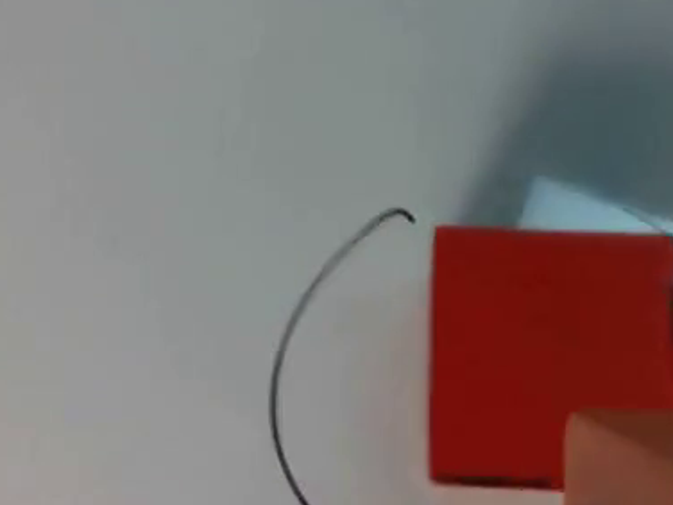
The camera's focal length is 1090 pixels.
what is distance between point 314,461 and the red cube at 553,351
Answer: 8.0 centimeters
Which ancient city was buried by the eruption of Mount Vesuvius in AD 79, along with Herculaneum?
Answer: Pompeii
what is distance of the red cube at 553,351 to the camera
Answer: 20.8 centimeters
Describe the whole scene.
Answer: A red block with a square face sits at the right of a plain, pale grey surface, with a thin dark curved wire-like strand to its left. A shadow and a pale, light-coloured patch lie behind the block, and an orange-pink shape pokes in at the lower right corner.
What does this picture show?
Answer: It shows a close view of a red block on a pale surface, next to a thin, curved, wire-like strand.
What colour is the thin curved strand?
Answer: The thin curved strand is dark grey to black.
